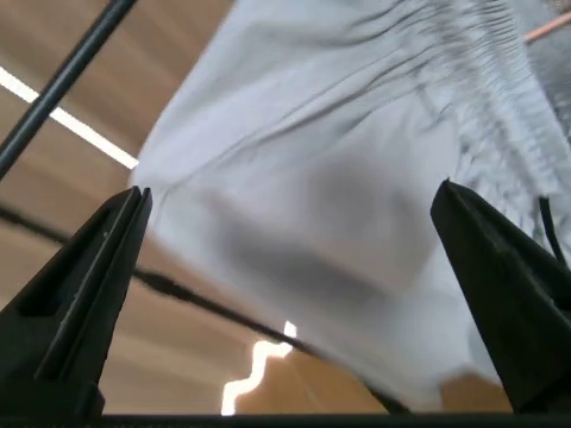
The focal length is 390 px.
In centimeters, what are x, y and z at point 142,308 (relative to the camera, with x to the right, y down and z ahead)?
(-37.7, 24.7, 100.0)

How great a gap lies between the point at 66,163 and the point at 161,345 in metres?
0.58

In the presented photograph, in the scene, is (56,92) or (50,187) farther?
(50,187)

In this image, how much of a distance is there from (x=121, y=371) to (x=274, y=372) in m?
0.52

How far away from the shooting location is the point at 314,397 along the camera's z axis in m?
1.22

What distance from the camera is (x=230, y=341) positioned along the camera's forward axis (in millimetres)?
1268

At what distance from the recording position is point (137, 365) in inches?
42.11

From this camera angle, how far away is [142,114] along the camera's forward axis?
0.75 meters

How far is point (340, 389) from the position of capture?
1.19m

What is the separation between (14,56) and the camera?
1.944ft

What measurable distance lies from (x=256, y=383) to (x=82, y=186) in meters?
0.92

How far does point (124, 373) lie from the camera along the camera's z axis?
3.467 ft

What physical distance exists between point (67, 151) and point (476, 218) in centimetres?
76.3

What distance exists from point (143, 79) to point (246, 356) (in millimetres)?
984

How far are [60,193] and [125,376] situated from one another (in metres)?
0.58

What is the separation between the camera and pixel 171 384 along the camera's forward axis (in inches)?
46.93

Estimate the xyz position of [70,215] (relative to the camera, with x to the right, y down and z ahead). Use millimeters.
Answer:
(-451, 3, 791)

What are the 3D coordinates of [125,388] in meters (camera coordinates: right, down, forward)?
(-0.456, 0.496, 1.081)

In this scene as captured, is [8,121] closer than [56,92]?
No

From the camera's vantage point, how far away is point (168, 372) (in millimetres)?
1157
